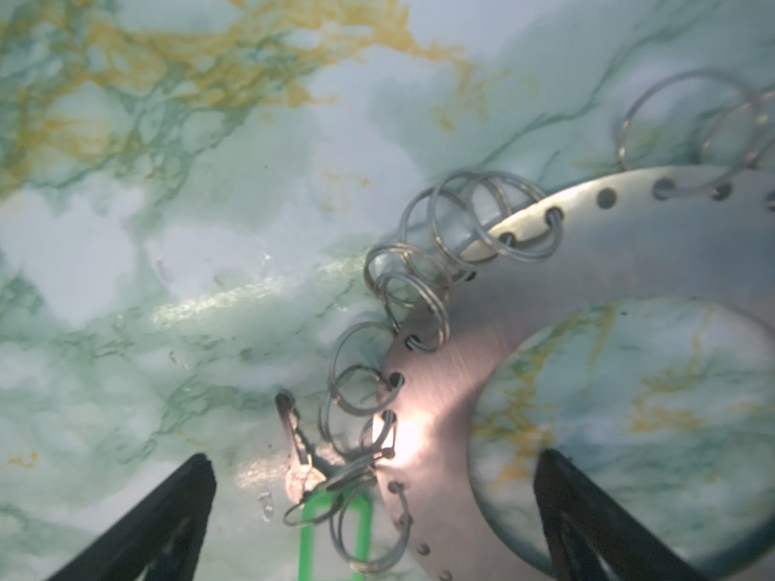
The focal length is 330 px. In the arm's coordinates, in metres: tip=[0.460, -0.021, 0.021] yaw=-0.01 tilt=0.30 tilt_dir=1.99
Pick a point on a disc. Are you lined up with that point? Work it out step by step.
Disc: pixel (593, 249)
Spot straight below the gripper: (372, 450)
Gap right in the image ≈ 0.055 m
Gap up in the image ≈ 0.058 m
Image right, in the arm's axes = (cos(yaw), sin(yaw)) = (cos(-0.01), sin(-0.01)) = (1.000, -0.010)
Image up, in the arm's axes = (-sin(yaw), cos(yaw)) = (0.010, 1.000)
Move = gap right × image right + gap up × image up = 0.055 × (1.000, -0.010) + 0.058 × (0.010, 1.000) = (0.056, 0.057) m
Target = tip + move = (0.460, -0.021) + (0.056, 0.057) = (0.516, 0.036) m
Length of the move = √(0.056² + 0.057²) = 0.080 m
Lined up (within 0.02 m)? 0.080 ≥ 0.02, so no
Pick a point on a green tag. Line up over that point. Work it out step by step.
Green tag: pixel (312, 533)
Spot straight below the gripper: (372, 450)
Gap right in the image ≈ -0.021 m
Gap up in the image ≈ -0.034 m
Image right, in the arm's axes = (cos(yaw), sin(yaw)) = (cos(-0.01), sin(-0.01)) = (1.000, -0.010)
Image up, in the arm's axes = (-sin(yaw), cos(yaw)) = (0.010, 1.000)
Move = gap right × image right + gap up × image up = -0.021 × (1.000, -0.010) + (-0.034) × (0.010, 1.000) = (-0.021, -0.034) m
Target = tip + move = (0.460, -0.021) + (-0.021, -0.034) = (0.439, -0.055) m
Length of the move = √((-0.021)² + (-0.034)²) = 0.040 m
Lined up before the move (within 0.02 m)? 0.040 ≥ 0.02, so no
